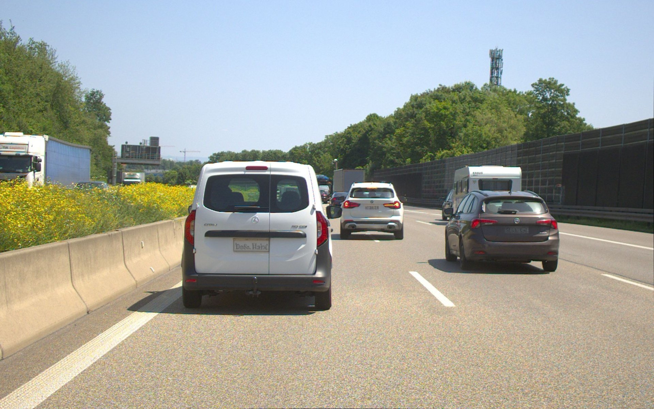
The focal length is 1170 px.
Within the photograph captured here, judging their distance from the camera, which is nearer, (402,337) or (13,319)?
(13,319)

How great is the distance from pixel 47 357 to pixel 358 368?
2.68 metres

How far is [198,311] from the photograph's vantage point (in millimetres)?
13347

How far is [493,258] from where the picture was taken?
20116 millimetres

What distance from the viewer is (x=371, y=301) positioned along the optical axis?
50.5 ft

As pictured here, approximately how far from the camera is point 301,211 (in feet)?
41.9

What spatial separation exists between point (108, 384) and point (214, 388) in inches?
32.2

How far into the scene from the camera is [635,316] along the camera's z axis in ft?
46.0

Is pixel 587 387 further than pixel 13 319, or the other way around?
pixel 13 319

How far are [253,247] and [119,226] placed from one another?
3.87 metres

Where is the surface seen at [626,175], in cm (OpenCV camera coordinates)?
(1488, -124, 5751)

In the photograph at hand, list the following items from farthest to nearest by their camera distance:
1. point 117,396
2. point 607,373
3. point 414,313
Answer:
point 414,313, point 607,373, point 117,396

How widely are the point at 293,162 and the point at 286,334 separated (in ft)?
7.14

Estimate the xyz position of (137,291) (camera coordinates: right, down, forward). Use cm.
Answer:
(-256, 123, 1593)

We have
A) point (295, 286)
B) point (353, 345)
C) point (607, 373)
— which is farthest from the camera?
point (295, 286)

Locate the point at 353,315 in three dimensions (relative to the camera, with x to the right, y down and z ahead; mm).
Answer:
(332, 1318, 13417)

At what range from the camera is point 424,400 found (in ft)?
27.2

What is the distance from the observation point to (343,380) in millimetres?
9151

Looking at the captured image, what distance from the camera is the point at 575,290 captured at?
57.0 ft

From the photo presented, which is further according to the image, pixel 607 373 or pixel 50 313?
pixel 50 313

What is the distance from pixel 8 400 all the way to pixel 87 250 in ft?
18.7

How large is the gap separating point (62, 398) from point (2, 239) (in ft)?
12.2

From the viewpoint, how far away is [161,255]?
1913cm
